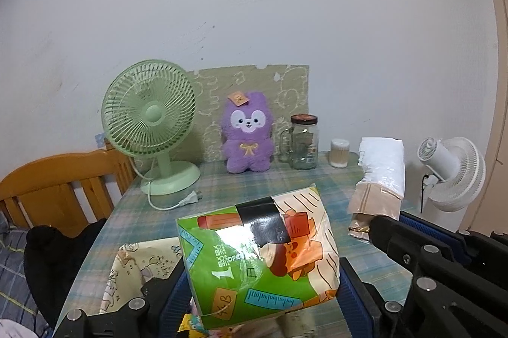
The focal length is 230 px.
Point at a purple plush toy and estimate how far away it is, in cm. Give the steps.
Location: (248, 147)
Edge pixels: (223, 133), (270, 131)
Apparent span = √((270 − 223)² + (133 − 131)²) = 47 px
True span ≈ 12.7 cm
Distance from the camera = focal length × true span / apparent span = 230 × 12.7 / 47 = 62.1 cm
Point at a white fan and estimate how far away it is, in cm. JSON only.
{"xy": [456, 163], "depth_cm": 59.2}
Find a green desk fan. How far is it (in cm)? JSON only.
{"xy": [148, 108], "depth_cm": 39.6}
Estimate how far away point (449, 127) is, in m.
0.733
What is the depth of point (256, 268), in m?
0.097
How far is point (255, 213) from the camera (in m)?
0.106
